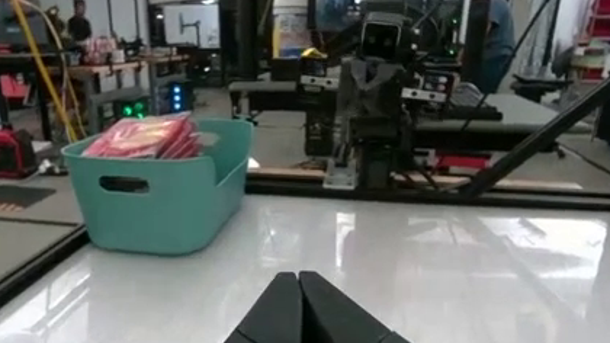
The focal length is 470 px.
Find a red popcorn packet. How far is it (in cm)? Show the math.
Position in the image: (153, 137)
Edges: (100, 135), (196, 135)
Span in pixels = 196 - 100 = 96 px
Real span: about 12.7 cm
Distance from the camera = focal length * real span / span in pixels = 470 * 12.7 / 96 = 62.2 cm
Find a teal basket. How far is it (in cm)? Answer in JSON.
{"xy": [161, 220], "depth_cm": 52.3}
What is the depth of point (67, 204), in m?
3.280
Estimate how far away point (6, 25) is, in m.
4.413
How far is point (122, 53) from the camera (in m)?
4.739
